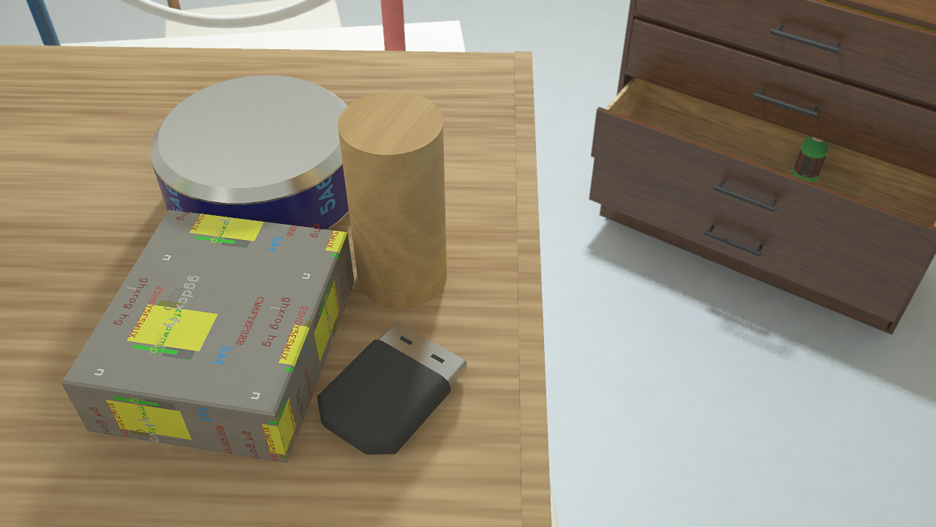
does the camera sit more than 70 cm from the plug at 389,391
no
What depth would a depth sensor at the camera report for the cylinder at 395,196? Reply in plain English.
The depth is 30.0 cm.
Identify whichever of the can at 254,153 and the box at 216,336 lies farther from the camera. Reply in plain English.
I'd go with the can.
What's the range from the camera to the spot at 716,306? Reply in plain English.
Its depth is about 218.0 cm.
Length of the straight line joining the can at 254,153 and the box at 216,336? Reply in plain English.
9.0 cm
